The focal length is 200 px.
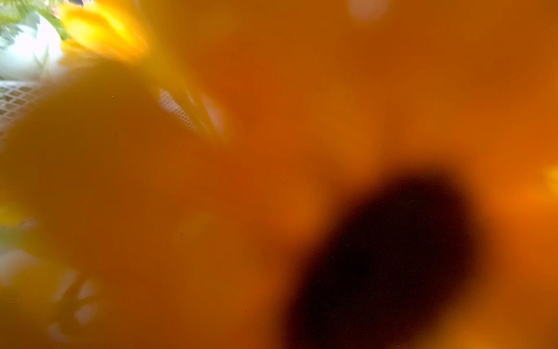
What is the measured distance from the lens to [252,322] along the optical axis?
38 millimetres

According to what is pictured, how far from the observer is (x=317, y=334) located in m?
0.044
